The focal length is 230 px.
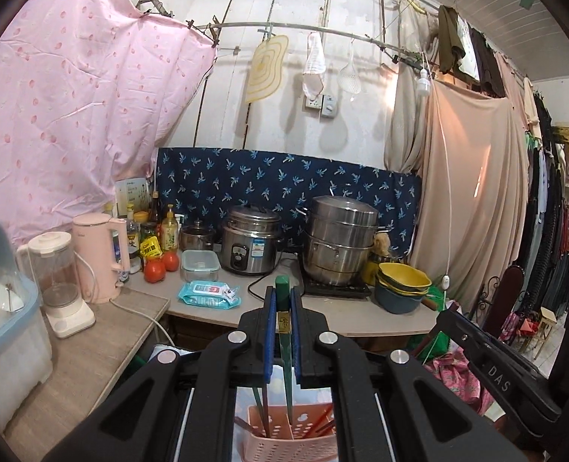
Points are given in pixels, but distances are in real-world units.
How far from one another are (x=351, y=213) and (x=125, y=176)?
1010 mm

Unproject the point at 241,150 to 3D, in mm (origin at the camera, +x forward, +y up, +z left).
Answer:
(1069, 396, 209)

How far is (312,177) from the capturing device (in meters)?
1.108

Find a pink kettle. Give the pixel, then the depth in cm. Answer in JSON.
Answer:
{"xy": [100, 259], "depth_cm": 48.4}

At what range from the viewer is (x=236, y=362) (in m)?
0.067

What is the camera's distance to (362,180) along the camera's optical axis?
3.680 ft

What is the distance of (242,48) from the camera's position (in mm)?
1012

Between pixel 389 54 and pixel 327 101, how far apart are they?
53.0cm

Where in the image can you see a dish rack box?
(5, 326)

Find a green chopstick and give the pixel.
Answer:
[284, 348]

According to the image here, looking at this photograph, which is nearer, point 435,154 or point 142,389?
point 142,389

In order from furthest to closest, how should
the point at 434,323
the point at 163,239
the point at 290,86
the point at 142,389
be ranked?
the point at 290,86, the point at 163,239, the point at 434,323, the point at 142,389

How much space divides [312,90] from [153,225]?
943 mm

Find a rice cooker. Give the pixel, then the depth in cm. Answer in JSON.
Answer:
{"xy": [251, 240], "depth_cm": 88.3}

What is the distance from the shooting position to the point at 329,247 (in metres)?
0.826

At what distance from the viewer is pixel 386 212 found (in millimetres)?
1127

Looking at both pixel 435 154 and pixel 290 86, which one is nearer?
pixel 435 154

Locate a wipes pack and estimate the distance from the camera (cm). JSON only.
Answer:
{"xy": [209, 290], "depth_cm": 69.6}

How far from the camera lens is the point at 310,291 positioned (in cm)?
85.4

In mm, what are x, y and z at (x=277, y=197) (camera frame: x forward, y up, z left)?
(1133, 166, 37)

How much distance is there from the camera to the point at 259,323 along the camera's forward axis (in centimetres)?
8.8

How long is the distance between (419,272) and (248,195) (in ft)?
2.896

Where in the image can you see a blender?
(56,281)
